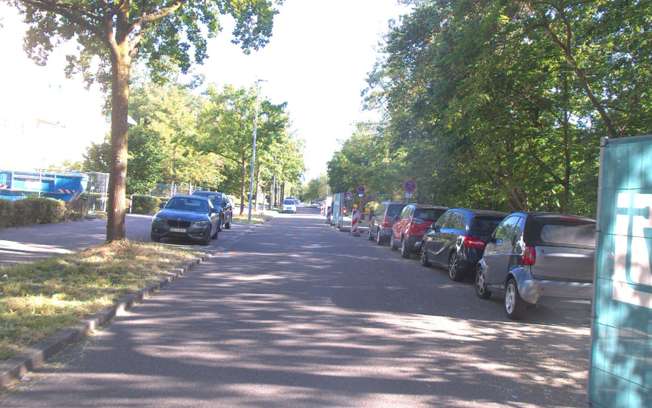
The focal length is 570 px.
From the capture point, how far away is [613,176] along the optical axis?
384 centimetres

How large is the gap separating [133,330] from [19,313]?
4.11 feet

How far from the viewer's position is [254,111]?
133 ft

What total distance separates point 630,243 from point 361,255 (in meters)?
13.0

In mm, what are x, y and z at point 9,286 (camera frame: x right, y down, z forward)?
(-4351, 1083, 7841)

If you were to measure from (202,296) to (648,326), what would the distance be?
671 cm

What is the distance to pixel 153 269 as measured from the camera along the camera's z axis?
11.1 meters

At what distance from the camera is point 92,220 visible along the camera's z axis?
23.9 meters

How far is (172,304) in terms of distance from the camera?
8331 millimetres

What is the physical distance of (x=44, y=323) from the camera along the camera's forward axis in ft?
20.4

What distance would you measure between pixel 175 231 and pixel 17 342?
11.8 metres

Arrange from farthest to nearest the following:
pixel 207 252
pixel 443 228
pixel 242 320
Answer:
pixel 207 252, pixel 443 228, pixel 242 320

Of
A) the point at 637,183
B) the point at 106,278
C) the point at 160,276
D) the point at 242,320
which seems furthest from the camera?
the point at 160,276

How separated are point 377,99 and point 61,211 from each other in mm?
23646

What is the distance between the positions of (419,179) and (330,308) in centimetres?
1907

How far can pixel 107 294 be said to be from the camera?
821 centimetres

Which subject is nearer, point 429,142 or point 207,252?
point 207,252

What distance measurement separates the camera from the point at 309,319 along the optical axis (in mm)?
7518

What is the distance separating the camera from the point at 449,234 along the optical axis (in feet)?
42.6

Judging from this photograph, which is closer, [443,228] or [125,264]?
[125,264]

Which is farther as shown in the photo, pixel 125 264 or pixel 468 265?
pixel 468 265

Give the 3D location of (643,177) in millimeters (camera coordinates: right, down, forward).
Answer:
(2072, -162, 3697)

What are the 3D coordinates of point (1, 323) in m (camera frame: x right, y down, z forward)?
(-3.46, 1.22, 6.09)
